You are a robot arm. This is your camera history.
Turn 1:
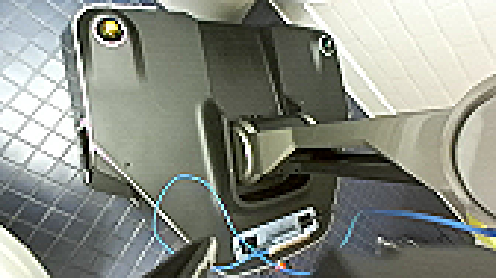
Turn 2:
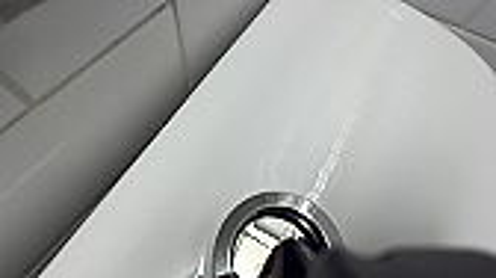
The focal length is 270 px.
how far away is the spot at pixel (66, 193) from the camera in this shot 158 millimeters.
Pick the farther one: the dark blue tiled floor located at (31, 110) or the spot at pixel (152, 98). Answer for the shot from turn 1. The dark blue tiled floor located at (31, 110).
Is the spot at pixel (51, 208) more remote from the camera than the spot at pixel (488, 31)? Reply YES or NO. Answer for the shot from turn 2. NO.
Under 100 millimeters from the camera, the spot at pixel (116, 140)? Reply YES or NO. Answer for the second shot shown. NO.
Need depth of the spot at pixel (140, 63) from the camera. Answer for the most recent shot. 153 millimeters.
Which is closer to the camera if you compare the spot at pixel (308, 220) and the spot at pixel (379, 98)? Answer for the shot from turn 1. The spot at pixel (308, 220).
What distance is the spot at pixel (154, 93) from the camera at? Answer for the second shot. 182 millimeters.
